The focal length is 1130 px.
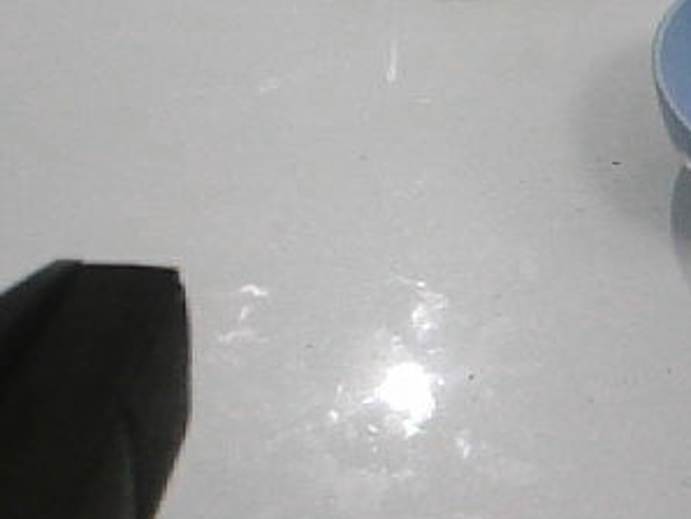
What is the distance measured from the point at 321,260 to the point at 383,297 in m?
0.033

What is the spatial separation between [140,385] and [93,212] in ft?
1.346

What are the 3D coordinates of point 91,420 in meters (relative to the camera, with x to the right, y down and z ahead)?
(-0.019, 0.012, 0.092)

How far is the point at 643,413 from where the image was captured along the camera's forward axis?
0.408 metres

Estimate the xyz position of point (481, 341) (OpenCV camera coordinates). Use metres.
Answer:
(0.051, 0.031, 0.435)

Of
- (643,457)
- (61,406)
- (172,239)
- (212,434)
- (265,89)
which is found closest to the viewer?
(61,406)

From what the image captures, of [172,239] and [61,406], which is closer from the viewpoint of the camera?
[61,406]

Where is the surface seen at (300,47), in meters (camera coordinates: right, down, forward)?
(-0.023, -0.103, 0.552)

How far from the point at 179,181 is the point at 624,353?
0.205 m

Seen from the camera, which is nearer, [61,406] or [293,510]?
[61,406]

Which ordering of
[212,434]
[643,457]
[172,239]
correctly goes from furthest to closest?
[172,239] > [212,434] > [643,457]

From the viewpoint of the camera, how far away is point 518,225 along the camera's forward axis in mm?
467

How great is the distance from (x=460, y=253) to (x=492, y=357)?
0.051m

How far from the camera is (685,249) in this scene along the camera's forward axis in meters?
0.449

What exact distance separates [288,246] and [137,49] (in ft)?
0.501

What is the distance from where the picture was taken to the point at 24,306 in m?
0.104

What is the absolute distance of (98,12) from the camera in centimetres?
58.5

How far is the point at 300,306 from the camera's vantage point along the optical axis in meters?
0.456

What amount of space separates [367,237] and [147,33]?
178mm

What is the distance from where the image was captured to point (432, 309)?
0.447 m

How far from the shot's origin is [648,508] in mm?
387

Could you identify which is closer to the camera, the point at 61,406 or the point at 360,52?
the point at 61,406

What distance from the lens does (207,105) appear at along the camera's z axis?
20.97 inches
